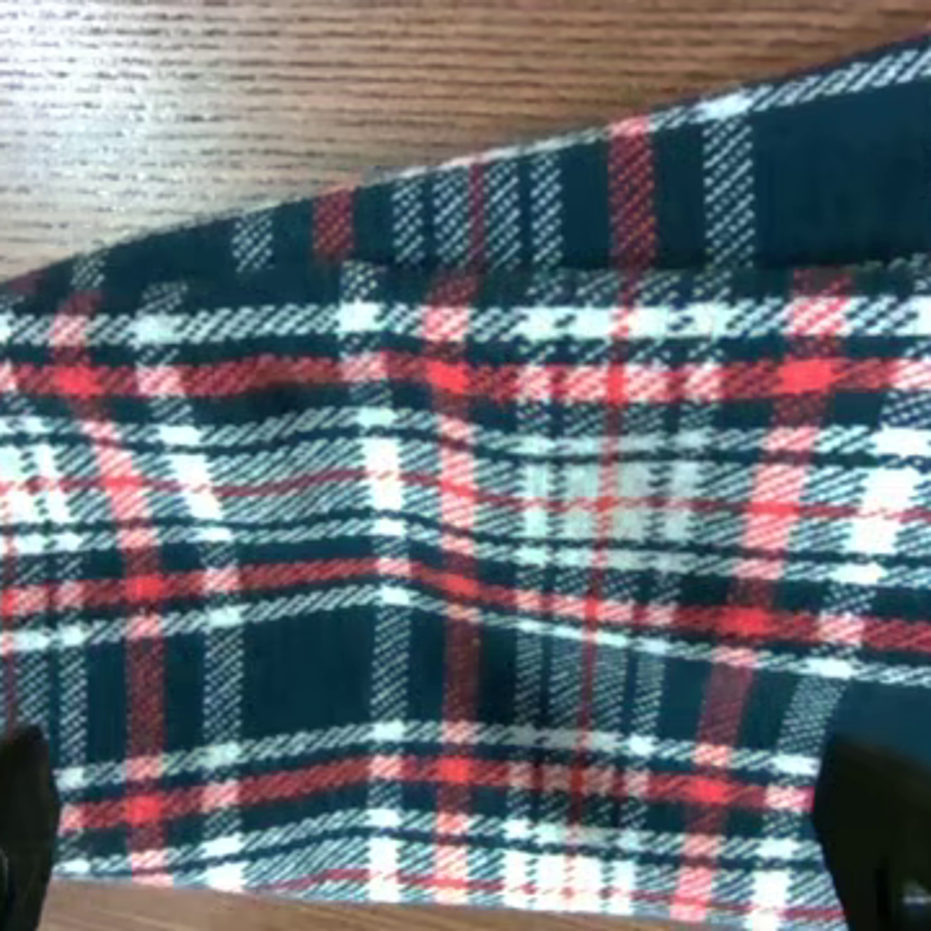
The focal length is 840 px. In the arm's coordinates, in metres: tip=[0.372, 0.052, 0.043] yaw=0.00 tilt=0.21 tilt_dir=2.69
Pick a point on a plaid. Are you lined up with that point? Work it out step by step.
Plaid: pixel (552, 469)
Where the gripper would land: (509, 579)
Gap right in the picture ≈ 0.006 m
Gap up in the picture ≈ 0.021 m
Picture right, in the arm's axes = (cos(yaw), sin(yaw)) = (cos(0.00), sin(0.00)) = (1.000, 0.000)
Picture up, in the arm's axes = (-sin(yaw), cos(yaw)) = (0.000, 1.000)
Move = gap right × picture right + gap up × picture up = 0.006 × (1.000, 0.000) + 0.021 × (0.000, 1.000) = (0.006, 0.021) m
Goal = tip + move = (0.372, 0.052) + (0.006, 0.021) = (0.378, 0.073) m
Length of the move = √(0.006² + 0.021²) = 0.022 m
Lined up (within 0.02 m)? 0.022 ≥ 0.02, so no
